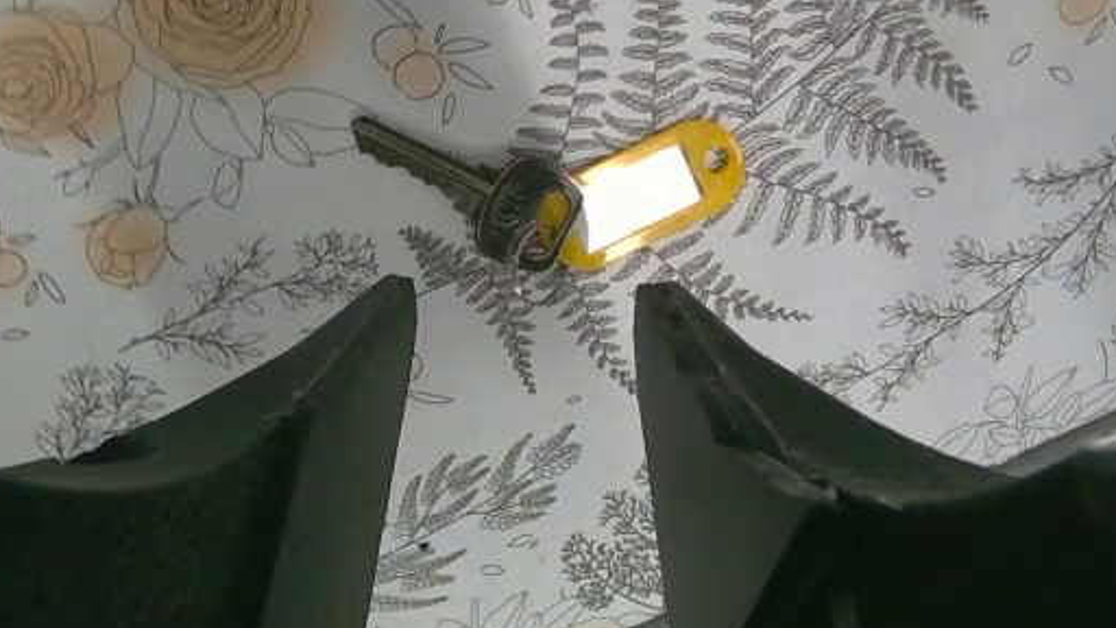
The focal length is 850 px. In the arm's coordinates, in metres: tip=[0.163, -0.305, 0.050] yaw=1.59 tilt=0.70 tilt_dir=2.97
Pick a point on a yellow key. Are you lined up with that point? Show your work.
Yellow key: pixel (674, 179)
Going straight down, the gripper lands at: (494, 247)
Gap right in the image ~ 0.041 m
Gap up in the image ~ 0.014 m
Image right, in the arm's axes = (cos(yaw), sin(yaw)) = (cos(1.59), sin(1.59)) = (-0.019, 1.000)
Image up, in the arm's axes = (-sin(yaw), cos(yaw)) = (-1.000, -0.019)
Move = gap right * image right + gap up * image up = 0.041 * (-0.019, 1.000) + 0.014 * (-1.000, -0.019) = (-0.015, 0.041) m
Goal = tip + move = (0.163, -0.305) + (-0.015, 0.041) = (0.148, -0.264) m
Length of the move = sqrt((-0.015)**2 + 0.041**2) = 0.044 m
Lined up (within 0.02 m)? 0.044 >= 0.02, so no
